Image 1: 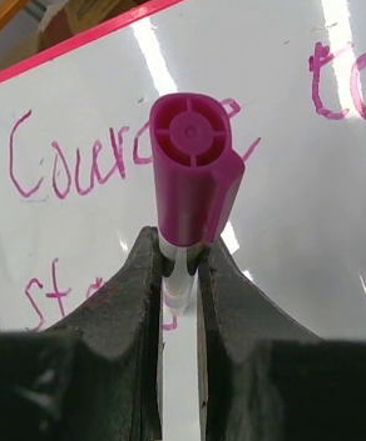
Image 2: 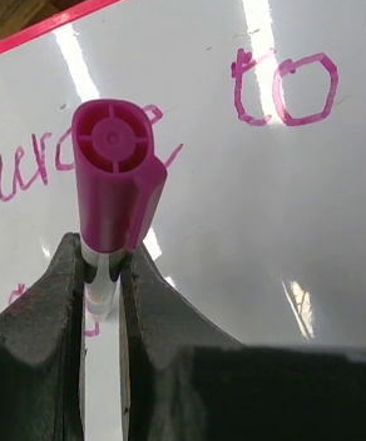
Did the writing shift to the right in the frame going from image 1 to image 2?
no
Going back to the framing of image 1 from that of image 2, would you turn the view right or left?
left
